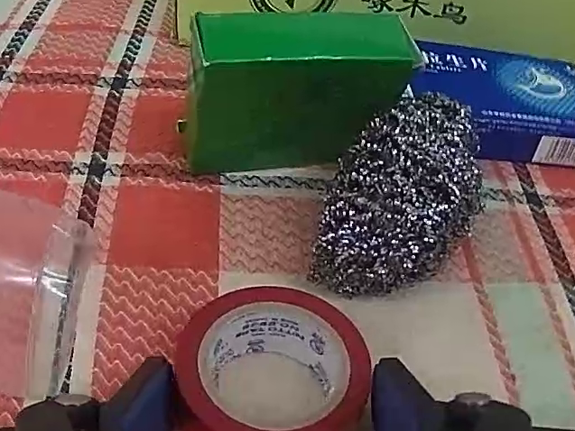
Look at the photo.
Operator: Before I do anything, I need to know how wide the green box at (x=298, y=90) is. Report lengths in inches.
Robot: Close to 2.5 inches.
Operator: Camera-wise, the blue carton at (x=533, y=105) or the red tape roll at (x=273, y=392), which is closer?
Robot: The red tape roll is closer.
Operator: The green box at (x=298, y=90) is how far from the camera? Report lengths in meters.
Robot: About 0.189 meters from the camera.
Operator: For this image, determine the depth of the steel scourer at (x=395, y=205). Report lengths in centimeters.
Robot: Around 18.0 centimeters.
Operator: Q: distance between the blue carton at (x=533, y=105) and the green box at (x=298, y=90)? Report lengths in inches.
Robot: Roughly 4.3 inches in a straight line.
